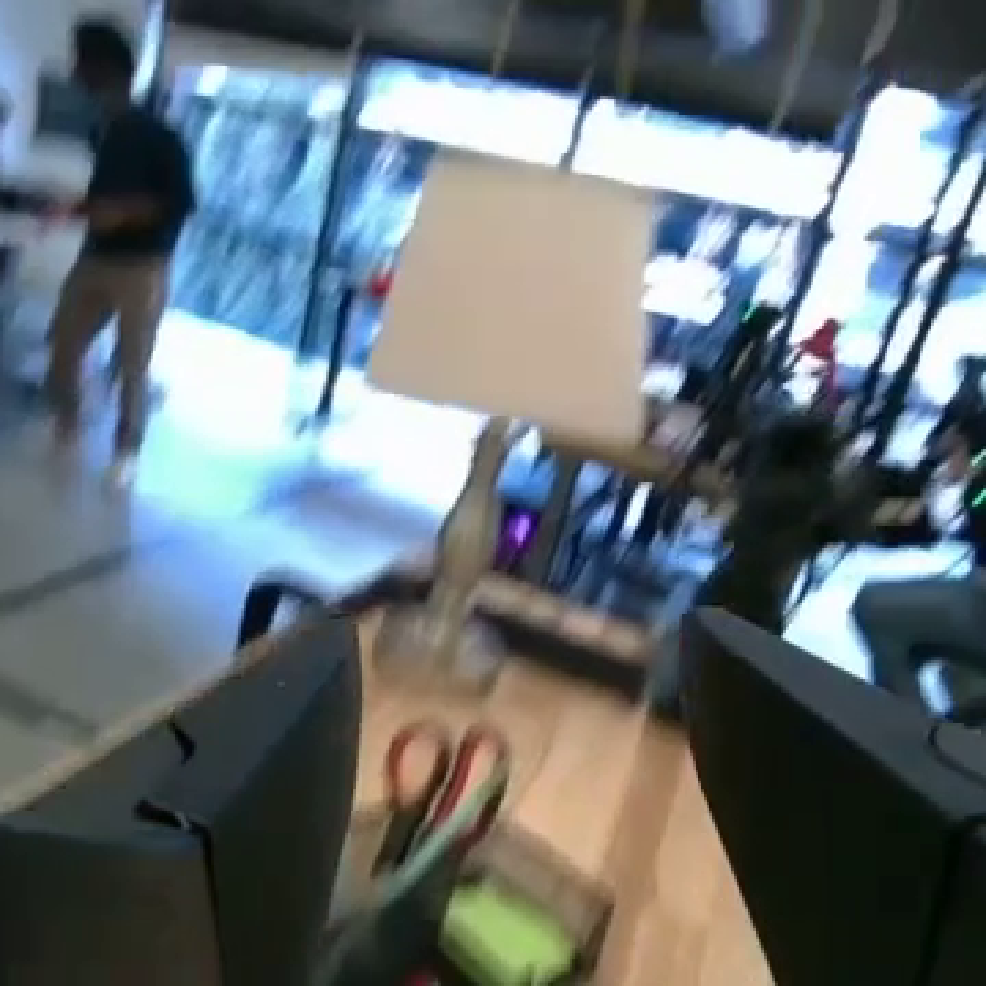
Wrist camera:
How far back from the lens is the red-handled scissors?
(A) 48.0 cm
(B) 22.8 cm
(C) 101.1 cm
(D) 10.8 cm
A
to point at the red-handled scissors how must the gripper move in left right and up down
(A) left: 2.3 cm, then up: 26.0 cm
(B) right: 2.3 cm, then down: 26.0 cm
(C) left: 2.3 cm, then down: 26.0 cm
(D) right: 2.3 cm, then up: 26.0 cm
C
